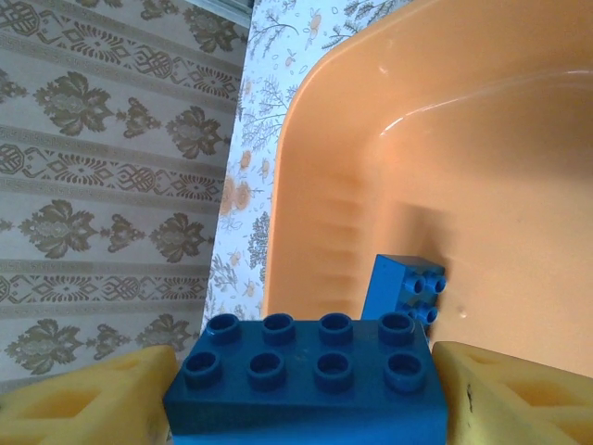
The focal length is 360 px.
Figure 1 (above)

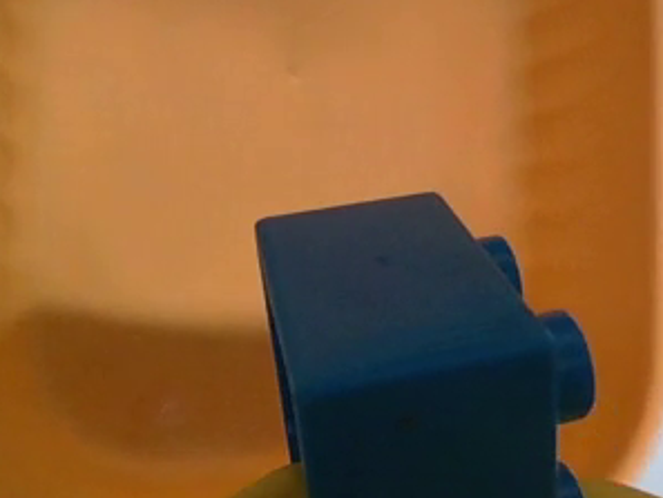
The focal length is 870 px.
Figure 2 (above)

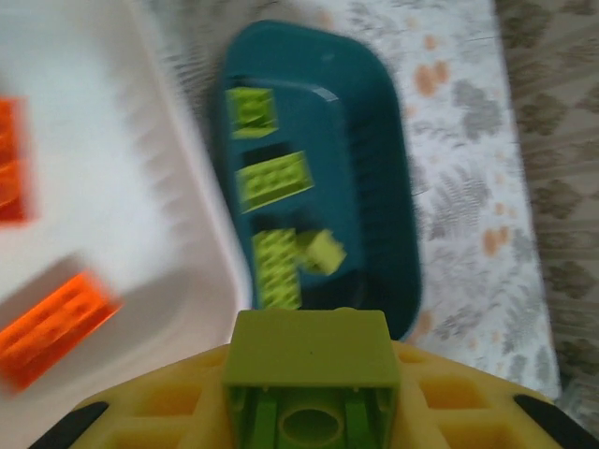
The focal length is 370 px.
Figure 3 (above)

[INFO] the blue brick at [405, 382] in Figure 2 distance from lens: 64 millimeters
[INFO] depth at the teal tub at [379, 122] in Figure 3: 322 millimeters
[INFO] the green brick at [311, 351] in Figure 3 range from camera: 72 millimeters
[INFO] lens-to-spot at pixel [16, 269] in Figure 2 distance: 225 millimeters
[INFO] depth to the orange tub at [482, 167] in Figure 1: 172 millimeters
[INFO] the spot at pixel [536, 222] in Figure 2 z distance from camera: 255 millimeters
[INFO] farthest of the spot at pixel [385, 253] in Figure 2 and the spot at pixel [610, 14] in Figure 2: the spot at pixel [610, 14] in Figure 2
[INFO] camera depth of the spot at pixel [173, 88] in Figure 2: 238 millimeters
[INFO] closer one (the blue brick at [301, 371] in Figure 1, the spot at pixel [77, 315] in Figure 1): the blue brick at [301, 371] in Figure 1
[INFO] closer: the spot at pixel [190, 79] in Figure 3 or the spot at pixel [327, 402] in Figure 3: the spot at pixel [327, 402] in Figure 3
